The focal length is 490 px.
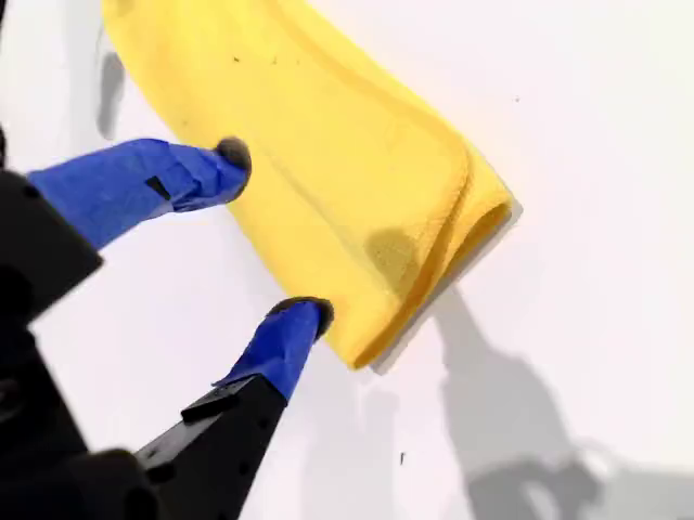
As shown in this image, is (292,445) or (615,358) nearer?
(615,358)

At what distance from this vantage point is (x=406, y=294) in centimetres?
20.9

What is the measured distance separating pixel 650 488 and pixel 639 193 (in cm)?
9.9

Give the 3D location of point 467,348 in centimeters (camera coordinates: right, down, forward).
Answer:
(4.9, 3.7, 20.4)

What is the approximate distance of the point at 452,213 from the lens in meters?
0.194

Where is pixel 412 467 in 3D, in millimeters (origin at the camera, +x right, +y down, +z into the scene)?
(28, 93, 218)

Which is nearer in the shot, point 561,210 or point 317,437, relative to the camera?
point 561,210

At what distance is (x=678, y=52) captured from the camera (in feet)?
0.509

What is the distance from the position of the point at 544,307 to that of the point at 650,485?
0.068m

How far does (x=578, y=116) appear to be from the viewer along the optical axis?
17.6cm

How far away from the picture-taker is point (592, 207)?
0.175 metres

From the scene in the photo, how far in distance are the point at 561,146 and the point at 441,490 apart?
0.148 m

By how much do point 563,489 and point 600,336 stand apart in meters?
0.059

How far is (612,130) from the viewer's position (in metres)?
0.169

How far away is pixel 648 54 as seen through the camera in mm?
161

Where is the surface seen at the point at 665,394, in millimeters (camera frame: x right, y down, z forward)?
(103, 45, 161)

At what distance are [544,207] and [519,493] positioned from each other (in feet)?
0.365

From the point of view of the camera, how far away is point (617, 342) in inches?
6.73

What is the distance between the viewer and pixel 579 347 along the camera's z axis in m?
0.179

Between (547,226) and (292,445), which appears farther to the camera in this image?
(292,445)
